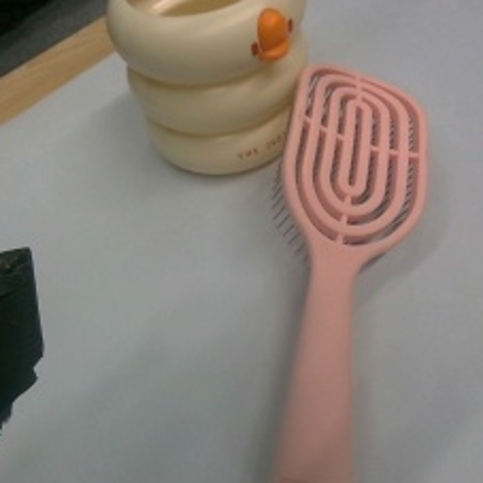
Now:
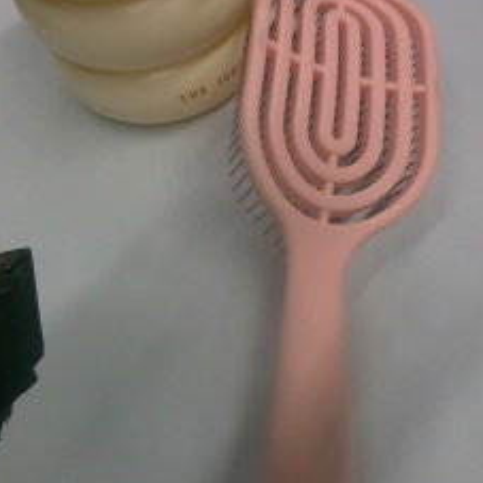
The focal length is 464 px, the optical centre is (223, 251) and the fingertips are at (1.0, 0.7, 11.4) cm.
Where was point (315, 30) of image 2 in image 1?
[339, 112]
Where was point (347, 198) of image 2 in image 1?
[357, 227]
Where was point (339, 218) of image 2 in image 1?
[351, 241]
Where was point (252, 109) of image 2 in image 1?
[290, 163]
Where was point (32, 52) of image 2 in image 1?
[130, 119]
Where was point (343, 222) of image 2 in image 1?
[354, 244]
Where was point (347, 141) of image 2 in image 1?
[359, 187]
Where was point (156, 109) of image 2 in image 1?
[219, 163]
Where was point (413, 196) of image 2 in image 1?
[407, 229]
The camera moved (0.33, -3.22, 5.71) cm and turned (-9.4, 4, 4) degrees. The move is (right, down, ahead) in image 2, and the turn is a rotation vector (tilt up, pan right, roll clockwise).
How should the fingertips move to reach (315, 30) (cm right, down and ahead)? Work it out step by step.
Match in image 1: (339, 112)
Lens distortion: small
Corrected for the turn = (339, 112) rotated by (9.4, -4, -4) degrees = (298, 19)
Disparity in x = 298 - 315 = -17 px
Pixels from centre = 298 - 223 = 75 px
Depth = (focal length * move right - pixels from centre * move ahead) / disparity = (464 * 0.33 - 75 * 5.71) / (-17) = (153.12 - 428.25) / (-17) = -275.13 / (-17) = 16.2 cm
Right of the camera = (x - centre x) * depth / focal length = (315 - 223) * 16.2 / 464 = 3.2 cm
Down from the camera = (y - centre y) * depth / focal length = (30 - 251) * 16.2 / 464 = -7.7 cm
Offset = (right, down, depth) - fingertips = (3.2, -7.7, 16.2) - (1.0, 0.7, 11.4) = (2.2, -8.4, 4.8) cm
Between the fingers? no
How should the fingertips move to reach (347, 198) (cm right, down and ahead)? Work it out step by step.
Match in image 1: (357, 227)
Lens distortion: small
Corrected for the turn = (357, 227) rotated by (9.4, -4, -4) degrees = (321, 142)
Disparity in y = 142 - 198 = -56 px
Pixels from centre = 142 - 251 = -109 px
Depth = (focal length * move down - pixels from centre * move ahead) / disparity = (464 * (-3.22) - (-109) * 5.71) / (-56) = (-1494.08 - (-622.39)) / (-56) = -871.69 / (-56) = 15.6 cm
Right of the camera = (x - centre x) * depth / focal length = (347 - 223) * 15.6 / 464 = 4.2 cm
Down from the camera = (y - centre y) * depth / focal length = (198 - 251) * 15.6 / 464 = -1.8 cm
Offset = (right, down, depth) - fingertips = (4.2, -1.8, 15.6) - (1.0, 0.7, 11.4) = (3.2, -2.5, 4.2) cm
Between the fingers? no
